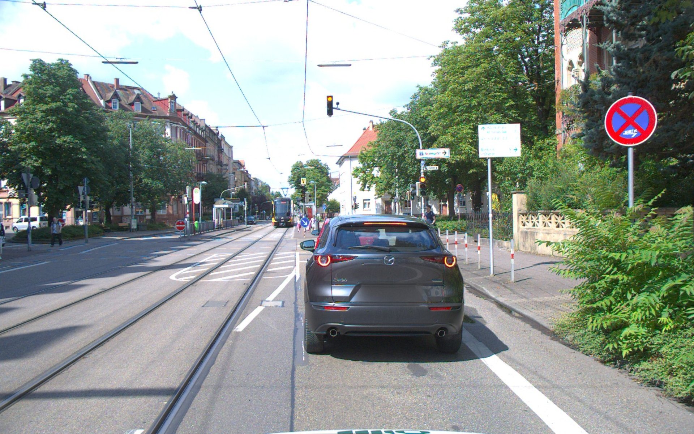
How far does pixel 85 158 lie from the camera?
44.1 metres

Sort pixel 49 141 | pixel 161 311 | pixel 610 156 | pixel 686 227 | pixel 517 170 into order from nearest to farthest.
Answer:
1. pixel 686 227
2. pixel 161 311
3. pixel 610 156
4. pixel 517 170
5. pixel 49 141

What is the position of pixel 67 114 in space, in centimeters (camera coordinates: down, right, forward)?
(-723, -2200, 4499)

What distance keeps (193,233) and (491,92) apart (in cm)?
2513

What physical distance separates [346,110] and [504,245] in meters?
8.97

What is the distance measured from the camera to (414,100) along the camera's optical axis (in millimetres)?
45020

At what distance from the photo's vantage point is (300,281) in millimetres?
13753

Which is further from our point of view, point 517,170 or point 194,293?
point 517,170

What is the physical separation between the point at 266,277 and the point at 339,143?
47039 millimetres

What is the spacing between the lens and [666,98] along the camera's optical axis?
10364 millimetres

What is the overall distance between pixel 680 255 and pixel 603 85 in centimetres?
687

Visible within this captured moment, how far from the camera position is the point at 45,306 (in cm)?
1044

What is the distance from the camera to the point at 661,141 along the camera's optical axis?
10415 mm

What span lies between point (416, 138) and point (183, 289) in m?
33.2

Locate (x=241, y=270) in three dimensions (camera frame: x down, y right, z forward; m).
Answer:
(1.52, -3.08, 16.23)

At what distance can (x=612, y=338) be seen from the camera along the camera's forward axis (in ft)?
21.3

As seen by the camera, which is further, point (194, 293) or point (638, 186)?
point (638, 186)

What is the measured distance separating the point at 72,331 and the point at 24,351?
3.98 ft

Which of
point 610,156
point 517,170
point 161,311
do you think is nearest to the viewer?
point 161,311

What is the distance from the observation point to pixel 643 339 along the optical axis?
5709mm

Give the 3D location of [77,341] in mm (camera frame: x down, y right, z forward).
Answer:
(1515, -3412, 7241)

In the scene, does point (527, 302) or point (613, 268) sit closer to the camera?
point (613, 268)

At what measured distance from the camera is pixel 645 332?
581 cm
